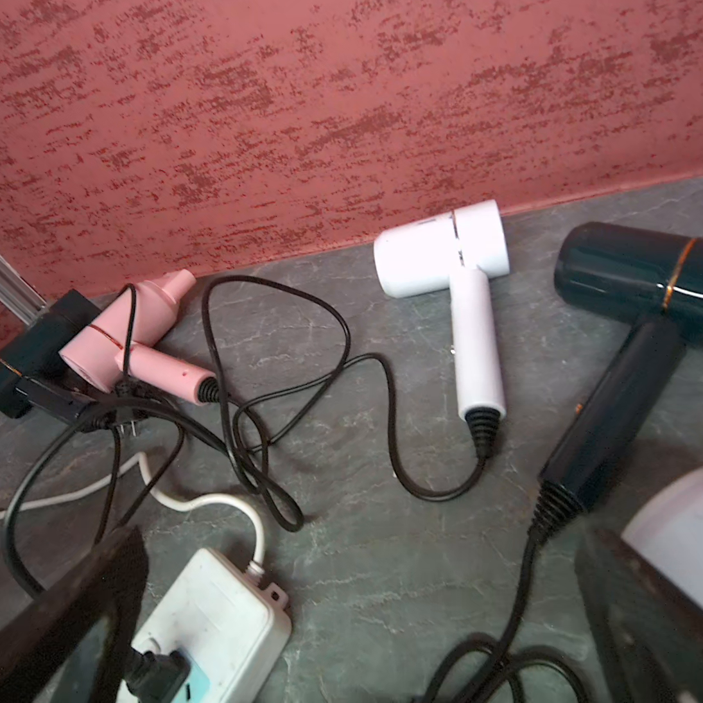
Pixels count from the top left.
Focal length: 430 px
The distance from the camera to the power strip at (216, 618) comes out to 26 cm.
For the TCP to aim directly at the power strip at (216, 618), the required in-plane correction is 9 cm left and 18 cm down.
